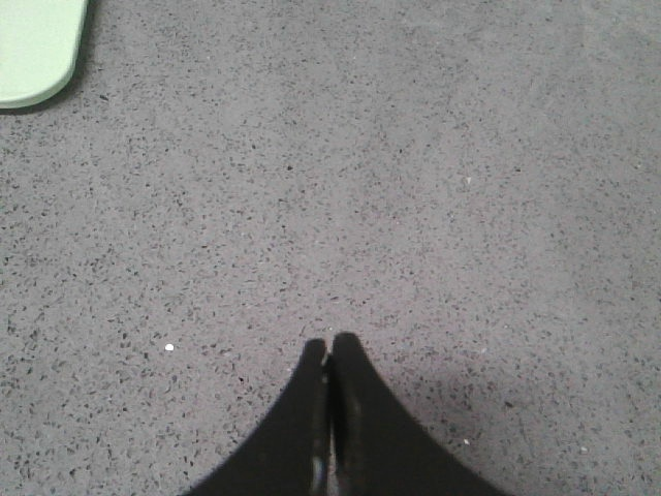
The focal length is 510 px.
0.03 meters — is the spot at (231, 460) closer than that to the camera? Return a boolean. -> false
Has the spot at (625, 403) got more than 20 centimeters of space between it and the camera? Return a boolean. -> true
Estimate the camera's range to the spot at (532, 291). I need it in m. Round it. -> ~0.29 meters
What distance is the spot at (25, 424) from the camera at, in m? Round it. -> ~0.22 meters
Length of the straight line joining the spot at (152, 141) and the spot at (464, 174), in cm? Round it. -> ~19 centimeters
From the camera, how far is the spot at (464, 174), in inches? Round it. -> ~13 inches
